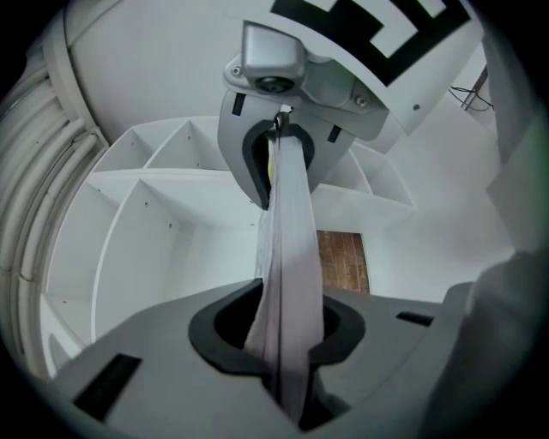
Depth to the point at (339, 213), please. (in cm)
It's roughly 35.3 centimetres from the lens.

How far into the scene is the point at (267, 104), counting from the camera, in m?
I'd say 0.063 metres.

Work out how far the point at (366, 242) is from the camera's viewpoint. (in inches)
I'd say 18.5 inches.

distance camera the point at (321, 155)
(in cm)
Its depth is about 8.4 centimetres.

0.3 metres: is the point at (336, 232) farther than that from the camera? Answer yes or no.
Yes

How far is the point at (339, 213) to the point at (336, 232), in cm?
Around 27.1 centimetres.

